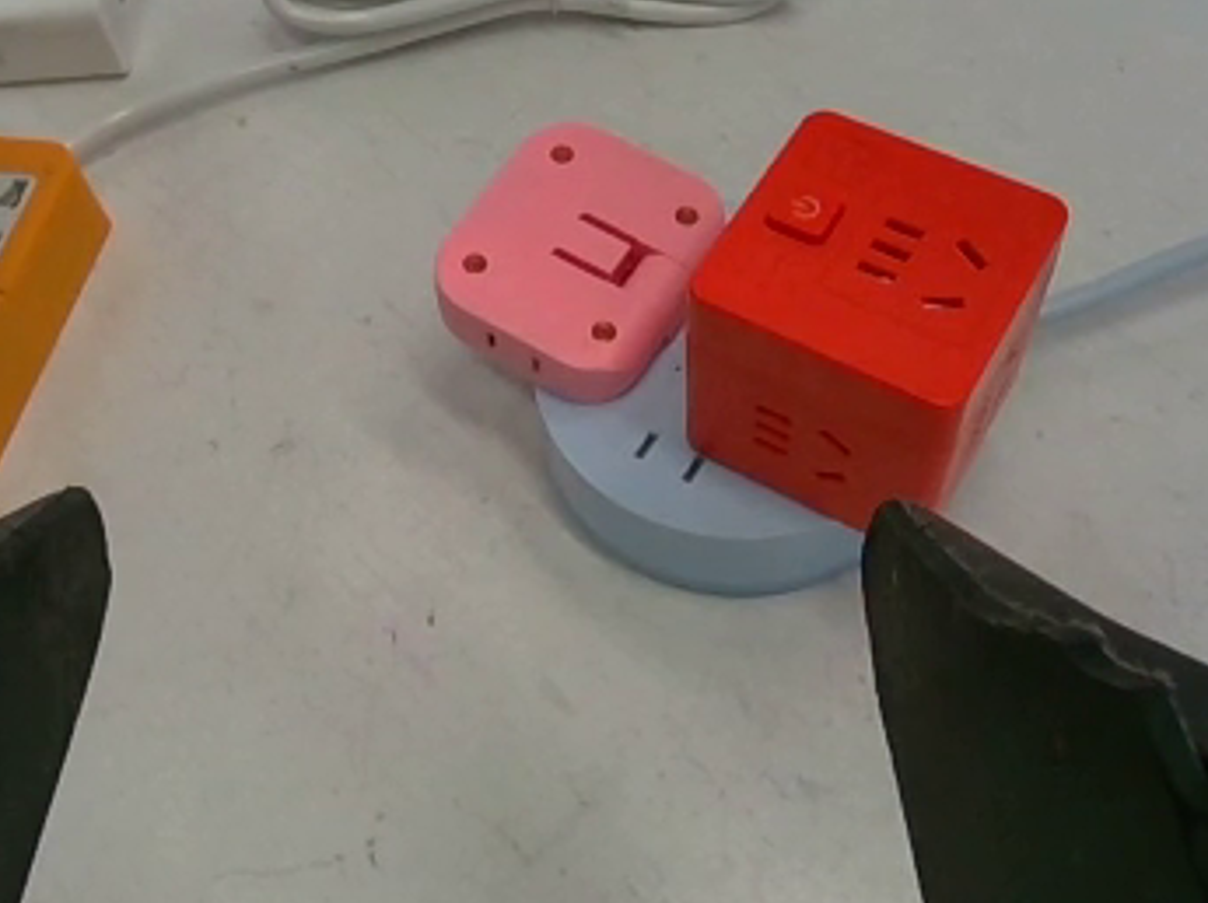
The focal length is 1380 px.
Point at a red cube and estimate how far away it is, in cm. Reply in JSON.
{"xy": [866, 306], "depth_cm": 26.6}
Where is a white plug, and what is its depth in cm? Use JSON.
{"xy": [40, 1], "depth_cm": 43.8}
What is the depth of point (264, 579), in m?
0.347
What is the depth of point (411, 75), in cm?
44.4
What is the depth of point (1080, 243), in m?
0.378
